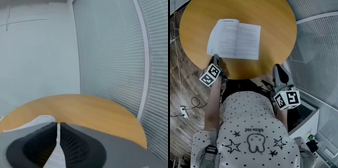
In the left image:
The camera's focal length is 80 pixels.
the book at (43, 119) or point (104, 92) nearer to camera Comparing the book at (43, 119) and point (104, 92), the smaller distance from the camera belongs to the book at (43, 119).
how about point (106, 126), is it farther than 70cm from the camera no
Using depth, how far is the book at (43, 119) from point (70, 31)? The actual distance between the book at (43, 119) and point (70, 31) is close to 173.8cm.
